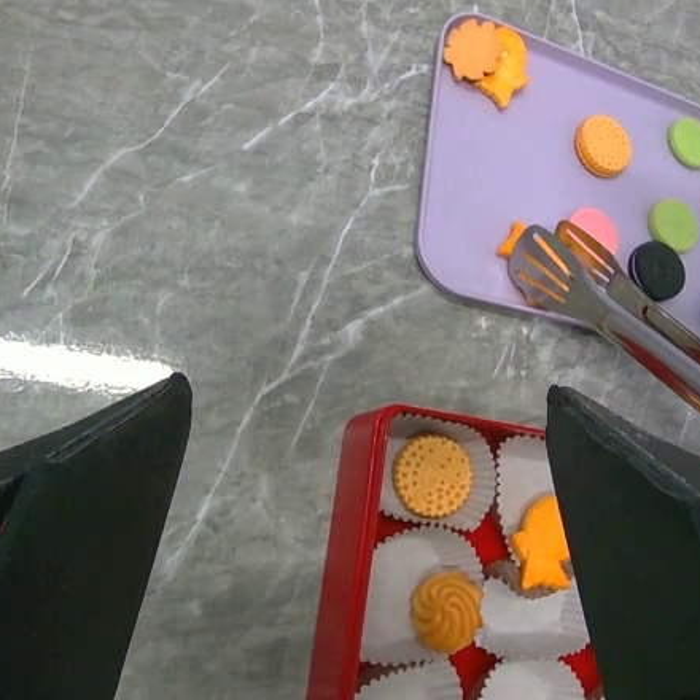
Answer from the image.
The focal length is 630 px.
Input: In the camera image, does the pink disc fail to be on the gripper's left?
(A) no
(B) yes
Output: (B) yes
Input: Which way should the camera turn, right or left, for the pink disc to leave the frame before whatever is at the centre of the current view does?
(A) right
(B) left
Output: (B) left
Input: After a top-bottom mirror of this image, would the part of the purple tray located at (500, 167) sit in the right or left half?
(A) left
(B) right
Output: (B) right
